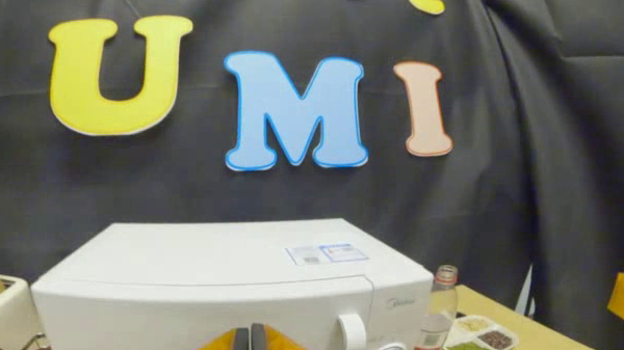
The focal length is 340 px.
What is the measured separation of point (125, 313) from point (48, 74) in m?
0.66

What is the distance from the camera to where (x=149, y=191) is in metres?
0.67

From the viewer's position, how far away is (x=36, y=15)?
0.52m

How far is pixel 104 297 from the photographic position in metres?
0.25

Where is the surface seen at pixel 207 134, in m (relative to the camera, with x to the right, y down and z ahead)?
(-0.237, -0.107, 0.729)

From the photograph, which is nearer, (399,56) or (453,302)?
(453,302)

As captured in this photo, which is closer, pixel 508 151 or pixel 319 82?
pixel 319 82

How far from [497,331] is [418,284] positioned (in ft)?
1.45

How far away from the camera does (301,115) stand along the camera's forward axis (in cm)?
82.0

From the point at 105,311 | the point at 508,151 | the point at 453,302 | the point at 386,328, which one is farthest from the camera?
the point at 508,151

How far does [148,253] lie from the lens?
1.239 ft

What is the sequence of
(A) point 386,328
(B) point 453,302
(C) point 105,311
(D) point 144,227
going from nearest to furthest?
(C) point 105,311
(A) point 386,328
(B) point 453,302
(D) point 144,227

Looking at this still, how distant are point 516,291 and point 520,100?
78.2 cm

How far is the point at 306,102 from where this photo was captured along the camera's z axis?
824 millimetres

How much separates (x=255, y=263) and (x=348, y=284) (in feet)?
0.38

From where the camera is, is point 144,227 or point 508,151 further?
point 508,151

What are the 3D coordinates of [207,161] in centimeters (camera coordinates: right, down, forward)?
(-23.8, -3.6, 73.1)

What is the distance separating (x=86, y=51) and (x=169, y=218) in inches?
19.75

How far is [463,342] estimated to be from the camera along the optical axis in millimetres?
547

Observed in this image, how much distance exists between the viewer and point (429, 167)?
3.127ft

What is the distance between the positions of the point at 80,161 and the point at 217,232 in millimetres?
385

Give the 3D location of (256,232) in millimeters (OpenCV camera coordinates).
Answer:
(-87, 104, 515)

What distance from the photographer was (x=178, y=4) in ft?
2.30
